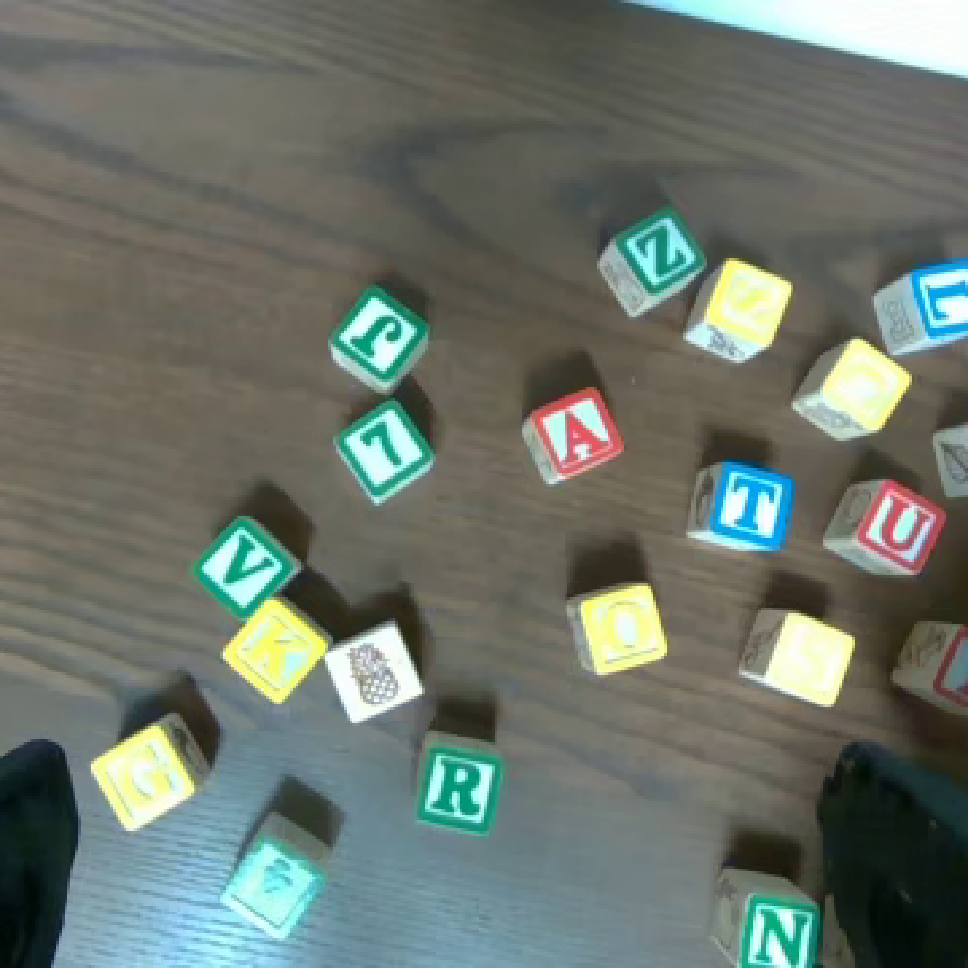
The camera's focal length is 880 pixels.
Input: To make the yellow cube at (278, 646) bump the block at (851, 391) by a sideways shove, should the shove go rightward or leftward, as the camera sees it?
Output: rightward
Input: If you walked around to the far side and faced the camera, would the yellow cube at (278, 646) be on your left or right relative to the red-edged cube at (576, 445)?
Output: right
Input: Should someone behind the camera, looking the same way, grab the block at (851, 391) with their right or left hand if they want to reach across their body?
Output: left
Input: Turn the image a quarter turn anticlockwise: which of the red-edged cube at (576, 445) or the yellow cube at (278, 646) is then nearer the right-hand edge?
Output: the yellow cube
